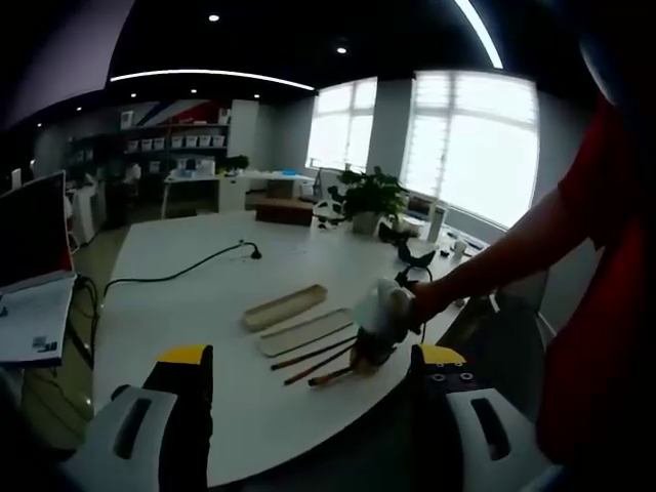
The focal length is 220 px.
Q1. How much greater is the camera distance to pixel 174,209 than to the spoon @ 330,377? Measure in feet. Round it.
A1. Pixel 174,209 sits 10 feet further back.

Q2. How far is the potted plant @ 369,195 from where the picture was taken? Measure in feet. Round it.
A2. 4 feet or so.

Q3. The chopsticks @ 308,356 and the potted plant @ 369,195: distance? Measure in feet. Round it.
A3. It comes to 3 feet.

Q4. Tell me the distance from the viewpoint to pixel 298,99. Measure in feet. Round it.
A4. 15 feet from the camera.

